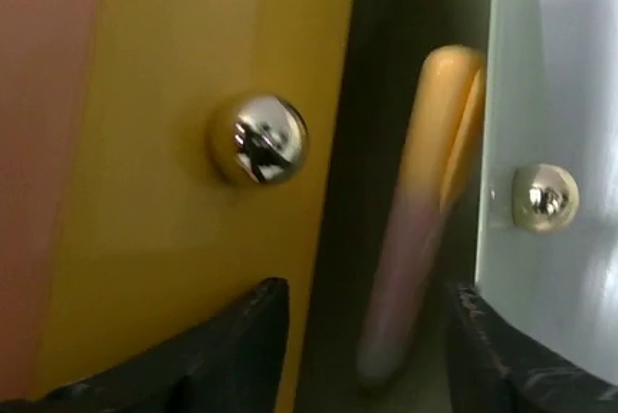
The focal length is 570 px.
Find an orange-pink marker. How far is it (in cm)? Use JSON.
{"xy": [423, 209], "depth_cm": 15.3}
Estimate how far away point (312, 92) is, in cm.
15.3
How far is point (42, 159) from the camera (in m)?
0.093
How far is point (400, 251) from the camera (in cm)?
15.4
